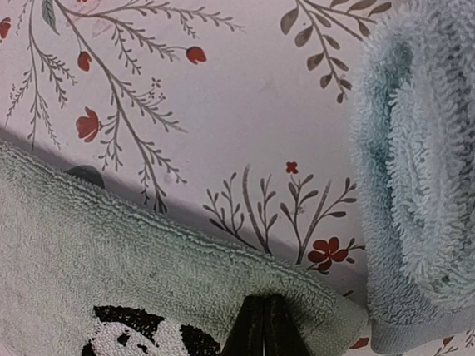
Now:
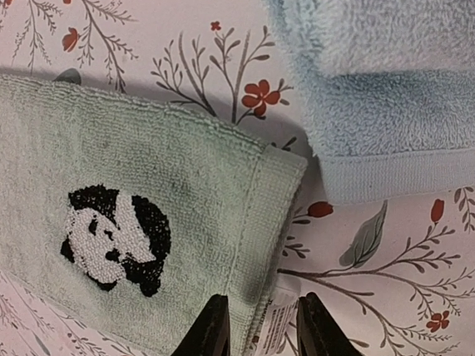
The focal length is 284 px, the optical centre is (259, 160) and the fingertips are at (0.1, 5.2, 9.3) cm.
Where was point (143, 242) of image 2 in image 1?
out of view
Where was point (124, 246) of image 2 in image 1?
out of view
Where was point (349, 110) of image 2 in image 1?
[417, 293]
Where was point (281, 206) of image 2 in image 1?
[335, 355]
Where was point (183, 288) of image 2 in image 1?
out of view
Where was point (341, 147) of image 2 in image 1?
[400, 318]
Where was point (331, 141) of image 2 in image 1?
[393, 314]
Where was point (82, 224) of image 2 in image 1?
[110, 334]
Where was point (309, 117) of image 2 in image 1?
[377, 287]
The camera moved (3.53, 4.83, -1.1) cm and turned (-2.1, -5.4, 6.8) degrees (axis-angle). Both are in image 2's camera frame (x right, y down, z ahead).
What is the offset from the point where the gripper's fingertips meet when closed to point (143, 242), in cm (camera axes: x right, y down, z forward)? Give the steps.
Same point in image 1: out of view, so can't triangulate
Estimated depth ~ 10.8 cm
Right of the camera ~ -4.8 cm
Down from the camera ~ 3.4 cm
Offset = (right, down, depth) - fingertips = (-4.8, 3.4, 10.8) - (0.1, 5.2, 9.3) = (-4.9, -1.8, 1.5) cm
Would the fingertips close on that exact spot? no
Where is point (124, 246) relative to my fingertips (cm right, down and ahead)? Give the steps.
Same point in image 1: out of view, so can't triangulate
Estimated depth ~ 11.0 cm
Right of the camera ~ -5.9 cm
Down from the camera ~ 3.8 cm
Offset = (right, down, depth) - fingertips = (-5.9, 3.8, 11.0) - (0.1, 5.2, 9.3) = (-6.0, -1.4, 1.7) cm
Would the fingertips close on that exact spot? no
